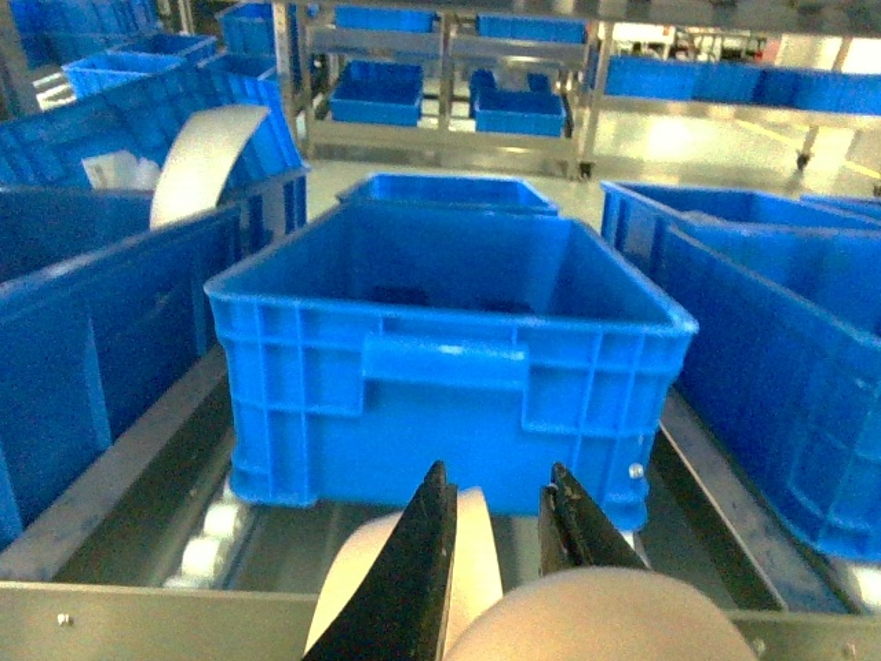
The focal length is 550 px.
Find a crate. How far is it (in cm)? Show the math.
Pixel: (493, 344)
Edge pixels: (224, 347), (673, 378)
Size in the image = sqrt((673 - 224)^2 + (378 - 347)^2) = 450 px
Real size ≈ 29.1 cm
Distance = focal length * real size / size in the image = 550 * 29.1 / 450 = 35.6 cm
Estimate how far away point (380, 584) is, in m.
0.068
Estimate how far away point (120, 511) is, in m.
0.375
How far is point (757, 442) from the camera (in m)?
0.468
